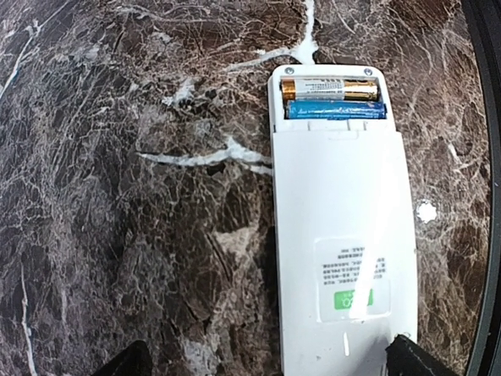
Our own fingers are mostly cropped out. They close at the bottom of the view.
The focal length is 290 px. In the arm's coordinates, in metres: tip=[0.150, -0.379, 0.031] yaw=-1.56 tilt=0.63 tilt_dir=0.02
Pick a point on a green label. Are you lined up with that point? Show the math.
Green label: at (344, 296)
Where the gripper would land if lowered straight down: (270, 343)
Gap right in the picture ≈ 0.027 m
Gap up in the picture ≈ 0.021 m
Picture right, in the arm's axes = (cos(yaw), sin(yaw)) = (cos(-1.56), sin(-1.56)) = (0.011, -1.000)
Picture up, in the arm's axes = (-sin(yaw), cos(yaw)) = (1.000, 0.011)
Move = gap right × picture right + gap up × picture up = 0.027 × (0.011, -1.000) + 0.021 × (1.000, 0.011) = (0.021, -0.027) m
New position = tip + move = (0.150, -0.379) + (0.021, -0.027) = (0.171, -0.406) m
Distance to move = √(0.021² + (-0.027)²) = 0.034 m
Lined up (within 0.02 m)? 0.034 ≥ 0.02, so no
